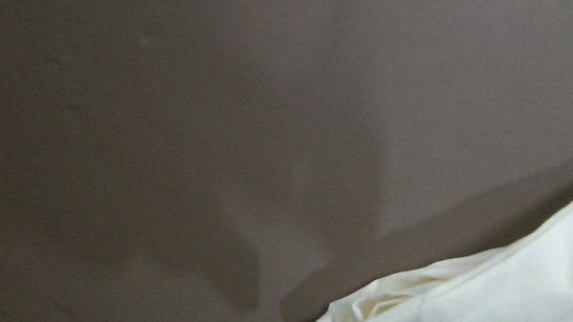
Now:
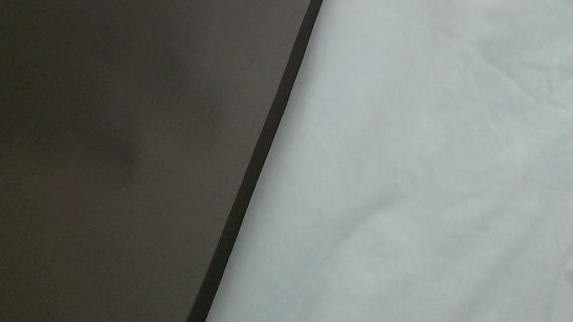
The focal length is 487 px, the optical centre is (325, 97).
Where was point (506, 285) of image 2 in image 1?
out of view
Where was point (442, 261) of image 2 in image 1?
out of view
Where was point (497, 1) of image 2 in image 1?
out of view
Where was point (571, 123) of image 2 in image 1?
out of view
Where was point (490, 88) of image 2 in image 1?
out of view
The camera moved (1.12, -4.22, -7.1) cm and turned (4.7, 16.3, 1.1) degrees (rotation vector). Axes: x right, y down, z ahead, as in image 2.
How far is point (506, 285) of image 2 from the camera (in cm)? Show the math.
Same point in image 1: out of view, so can't triangulate
Depth by eye ≈ 32.3 cm
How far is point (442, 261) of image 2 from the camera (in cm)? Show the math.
Same point in image 1: out of view, so can't triangulate
Depth by eye ≈ 30.0 cm
